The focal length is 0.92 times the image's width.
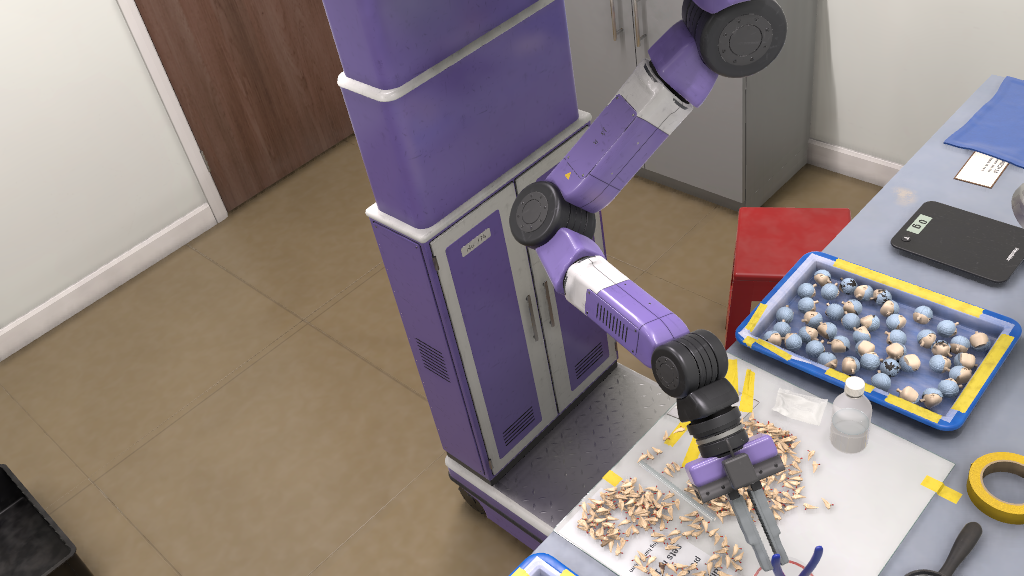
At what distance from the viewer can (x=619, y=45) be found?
3072 mm

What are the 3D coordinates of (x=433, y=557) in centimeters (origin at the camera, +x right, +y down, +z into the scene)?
(-19.6, 67.3, 235.5)

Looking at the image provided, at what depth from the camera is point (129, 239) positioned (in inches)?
134.60

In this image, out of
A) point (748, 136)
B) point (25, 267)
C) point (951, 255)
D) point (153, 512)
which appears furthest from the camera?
point (25, 267)

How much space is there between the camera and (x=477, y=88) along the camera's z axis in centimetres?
172.5

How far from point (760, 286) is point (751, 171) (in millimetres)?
861

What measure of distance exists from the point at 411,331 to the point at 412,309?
0.283ft

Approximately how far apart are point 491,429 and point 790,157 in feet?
5.468

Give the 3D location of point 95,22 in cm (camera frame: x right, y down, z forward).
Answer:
(-134.8, -85.9, 305.1)

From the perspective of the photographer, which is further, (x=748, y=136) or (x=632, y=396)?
(x=748, y=136)

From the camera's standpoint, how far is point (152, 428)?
9.382 ft

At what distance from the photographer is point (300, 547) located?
8.013ft

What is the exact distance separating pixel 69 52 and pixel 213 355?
3.527 ft

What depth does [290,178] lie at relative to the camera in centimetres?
381.8

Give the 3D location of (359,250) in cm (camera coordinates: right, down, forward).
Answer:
(-54.6, -13.4, 337.5)

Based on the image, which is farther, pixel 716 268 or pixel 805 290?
pixel 716 268

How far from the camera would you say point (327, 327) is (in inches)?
121.42

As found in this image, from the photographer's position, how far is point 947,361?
1.562m

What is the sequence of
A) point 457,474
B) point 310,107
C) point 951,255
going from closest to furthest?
point 951,255, point 457,474, point 310,107

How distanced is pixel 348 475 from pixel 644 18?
5.382 feet

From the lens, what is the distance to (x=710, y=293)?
2.918m

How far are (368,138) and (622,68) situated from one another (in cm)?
161.9

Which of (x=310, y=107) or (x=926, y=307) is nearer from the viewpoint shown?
(x=926, y=307)
